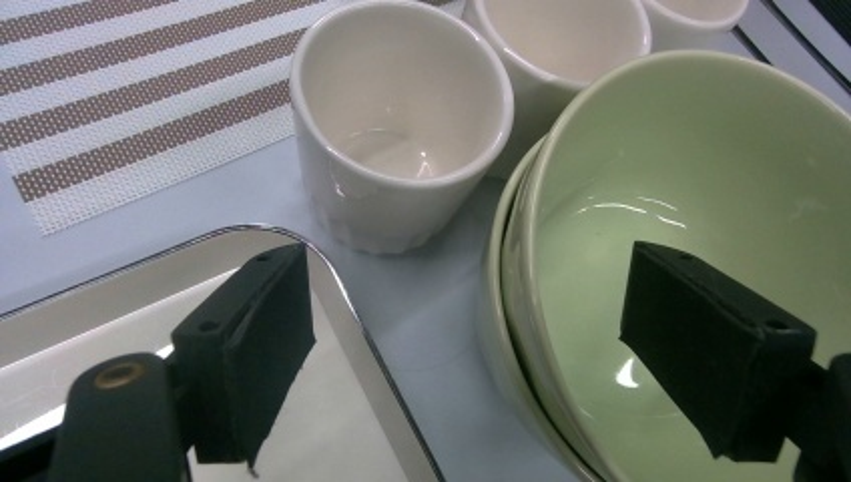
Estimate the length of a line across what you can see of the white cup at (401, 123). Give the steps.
Actual span ~ 6.1 cm
Edges: (298, 136), (513, 111)
Apparent span = sqrt((513 - 298)**2 + (136 - 111)**2) = 216 px
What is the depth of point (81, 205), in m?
0.155
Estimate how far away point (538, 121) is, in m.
0.147
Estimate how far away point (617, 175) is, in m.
0.151
